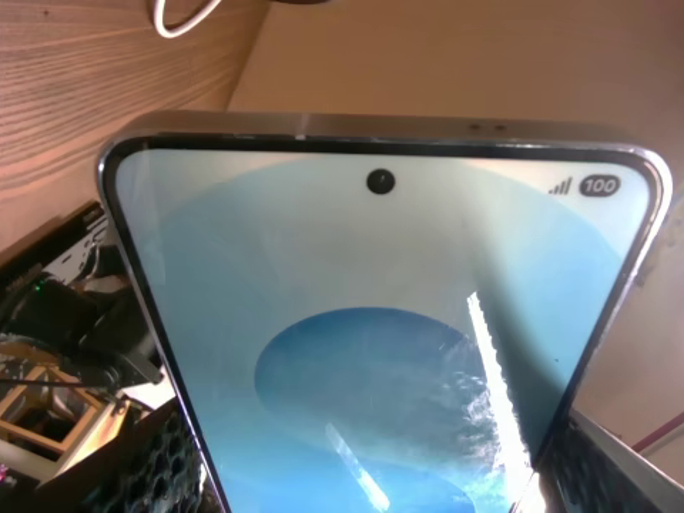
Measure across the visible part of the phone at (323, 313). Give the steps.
Actual size ≈ 7.3 cm
Edge pixels: (146, 311), (611, 318)
Size in the image = √((611 − 146)² + (318 − 311)²) = 465 px
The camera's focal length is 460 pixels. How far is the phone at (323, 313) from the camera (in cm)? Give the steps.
Distance from the camera = focal length × actual size ÷ size in the image = 460 × 7.3 ÷ 465 = 7.2 cm
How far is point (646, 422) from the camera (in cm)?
210.0
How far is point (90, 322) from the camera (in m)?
0.450
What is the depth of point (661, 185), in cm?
6.1
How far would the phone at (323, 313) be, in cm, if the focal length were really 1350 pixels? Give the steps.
Distance from the camera = focal length × actual size ÷ size in the image = 1350 × 7.3 ÷ 465 = 21.2 cm
